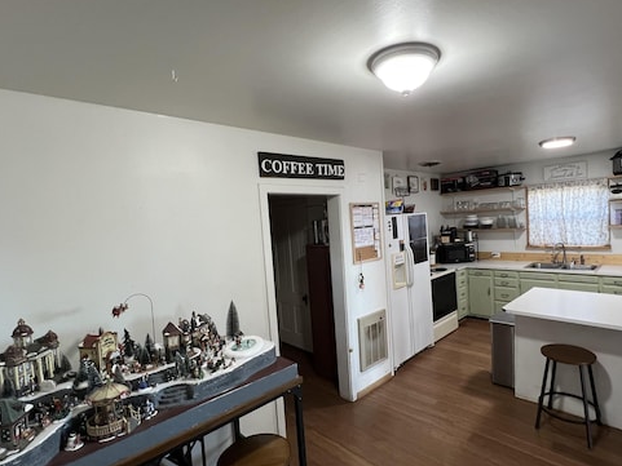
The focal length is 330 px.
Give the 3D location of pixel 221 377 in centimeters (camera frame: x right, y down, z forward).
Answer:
(-41, 68, 159)

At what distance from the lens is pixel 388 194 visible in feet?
15.0

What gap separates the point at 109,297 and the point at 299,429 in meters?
1.22

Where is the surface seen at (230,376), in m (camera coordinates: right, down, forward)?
(-0.37, 0.69, 1.62)

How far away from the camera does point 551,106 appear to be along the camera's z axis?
6.85ft

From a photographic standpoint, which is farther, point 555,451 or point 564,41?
point 555,451

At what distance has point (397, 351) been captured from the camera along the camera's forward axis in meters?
3.57

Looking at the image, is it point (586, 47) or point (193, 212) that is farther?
point (193, 212)

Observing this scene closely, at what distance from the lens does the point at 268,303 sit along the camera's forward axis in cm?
246

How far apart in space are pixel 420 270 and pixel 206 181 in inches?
107

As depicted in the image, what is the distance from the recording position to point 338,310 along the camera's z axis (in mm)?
3131

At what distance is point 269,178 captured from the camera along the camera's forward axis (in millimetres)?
2525

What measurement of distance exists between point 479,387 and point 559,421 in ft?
2.30

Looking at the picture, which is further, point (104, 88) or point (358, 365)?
point (358, 365)

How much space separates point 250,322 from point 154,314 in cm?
61

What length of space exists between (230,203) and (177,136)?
1.68 feet

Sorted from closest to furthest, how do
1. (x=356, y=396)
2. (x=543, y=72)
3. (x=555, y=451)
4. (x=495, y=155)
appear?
(x=543, y=72) < (x=555, y=451) < (x=356, y=396) < (x=495, y=155)

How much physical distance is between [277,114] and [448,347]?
3523 mm

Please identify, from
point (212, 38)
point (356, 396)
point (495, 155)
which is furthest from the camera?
point (495, 155)

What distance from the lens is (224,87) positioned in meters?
1.69

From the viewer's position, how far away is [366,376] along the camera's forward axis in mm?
3208

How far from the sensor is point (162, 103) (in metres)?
1.89

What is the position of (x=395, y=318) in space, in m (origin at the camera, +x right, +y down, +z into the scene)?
(0.95, 0.95, 3.55)
